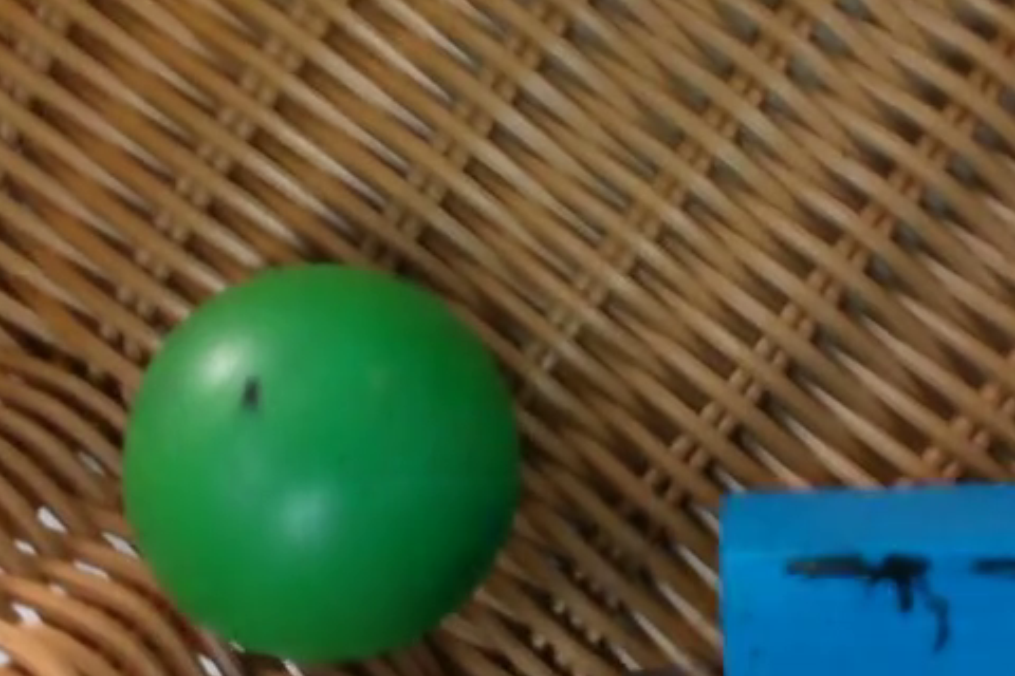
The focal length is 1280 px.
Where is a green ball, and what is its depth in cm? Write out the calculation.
Position in the image: (322, 440)
Opposite edges: (322, 265), (322, 660)
Size in pixels = 660 − 265 = 395 px
Real size ≈ 4.4 cm
Depth = focal length × real size ÷ size in pixels = 1280 × 4.4 ÷ 395 = 14.3 cm
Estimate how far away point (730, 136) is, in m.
0.17
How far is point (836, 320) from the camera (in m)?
0.17
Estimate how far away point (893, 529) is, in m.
0.12
